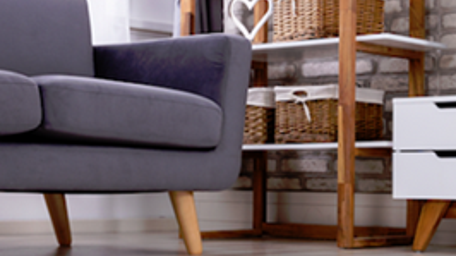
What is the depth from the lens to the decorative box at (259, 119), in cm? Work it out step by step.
Opposite edges: (260, 87), (258, 143)
Actual size across the view ≈ 20.8 cm
Size in the image = sqrt((260 - 258)^2 + (143 - 87)^2) = 56 px
Focal length ≈ 1110 px
Depth = focal length * actual size / size in the image = 1110 * 20.8 / 56 = 412.3 cm
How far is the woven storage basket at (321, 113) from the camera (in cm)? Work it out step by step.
Opposite edges: (274, 114), (382, 112)
Actual size across the view ≈ 38.1 cm
Size in the image = sqrt((382 - 274)^2 + (114 - 112)^2) = 108 px
Depth = focal length * actual size / size in the image = 1110 * 38.1 / 108 = 391.6 cm
